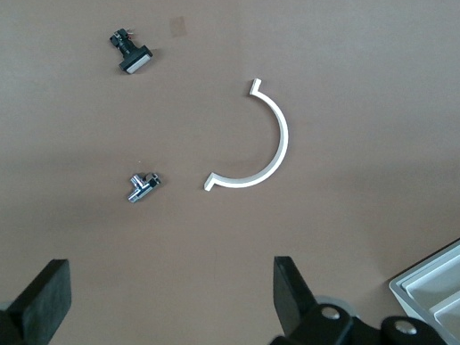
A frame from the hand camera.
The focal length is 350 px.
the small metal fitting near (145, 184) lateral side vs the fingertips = left
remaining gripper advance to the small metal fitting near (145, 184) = 386 millimetres
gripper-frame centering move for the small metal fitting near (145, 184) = 70 millimetres left, then 52 millimetres down
